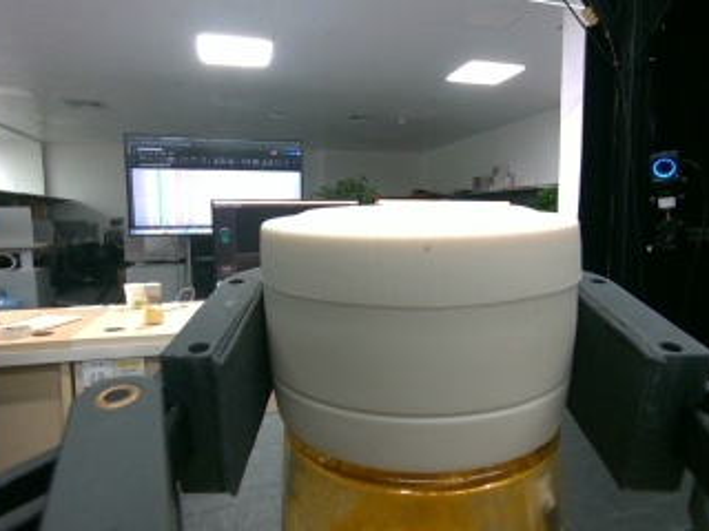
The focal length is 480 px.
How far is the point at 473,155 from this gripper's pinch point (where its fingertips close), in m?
5.778

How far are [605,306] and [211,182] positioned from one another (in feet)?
14.295

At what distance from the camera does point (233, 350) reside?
0.074 m

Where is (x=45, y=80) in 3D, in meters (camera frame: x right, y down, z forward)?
(-2.578, -1.547, 4.102)

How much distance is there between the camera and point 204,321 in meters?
0.079

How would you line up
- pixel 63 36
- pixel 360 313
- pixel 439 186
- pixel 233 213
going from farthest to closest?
1. pixel 439 186
2. pixel 63 36
3. pixel 233 213
4. pixel 360 313

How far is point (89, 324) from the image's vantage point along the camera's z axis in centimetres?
153.2

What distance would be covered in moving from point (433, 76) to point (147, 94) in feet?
8.395

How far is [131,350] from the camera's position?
1307mm

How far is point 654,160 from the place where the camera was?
1184mm

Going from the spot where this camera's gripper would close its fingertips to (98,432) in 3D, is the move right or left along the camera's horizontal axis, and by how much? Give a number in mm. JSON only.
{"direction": "left", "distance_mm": 46}

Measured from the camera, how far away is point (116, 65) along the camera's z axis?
3777 mm

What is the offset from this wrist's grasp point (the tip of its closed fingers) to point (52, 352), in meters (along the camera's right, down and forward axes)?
(-0.807, 0.222, 1.175)

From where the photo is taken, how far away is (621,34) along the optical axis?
1.206m

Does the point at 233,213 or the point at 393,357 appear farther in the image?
the point at 233,213

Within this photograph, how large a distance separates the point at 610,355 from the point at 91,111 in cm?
565.3

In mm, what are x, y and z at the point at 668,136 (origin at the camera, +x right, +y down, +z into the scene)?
(821, -340, 1218)

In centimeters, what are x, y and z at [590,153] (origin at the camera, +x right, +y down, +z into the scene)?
(64.2, -30.4, 127.8)

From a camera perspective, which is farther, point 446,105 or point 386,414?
point 446,105

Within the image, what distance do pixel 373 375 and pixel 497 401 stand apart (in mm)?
19

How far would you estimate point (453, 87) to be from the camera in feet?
13.250

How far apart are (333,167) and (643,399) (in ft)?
20.004

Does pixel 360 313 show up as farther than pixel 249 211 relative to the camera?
No

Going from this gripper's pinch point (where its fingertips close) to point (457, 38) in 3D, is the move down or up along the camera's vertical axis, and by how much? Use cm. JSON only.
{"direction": "up", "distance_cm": 151.7}

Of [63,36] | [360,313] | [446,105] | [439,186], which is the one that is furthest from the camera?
[439,186]

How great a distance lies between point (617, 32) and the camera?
3.964 feet
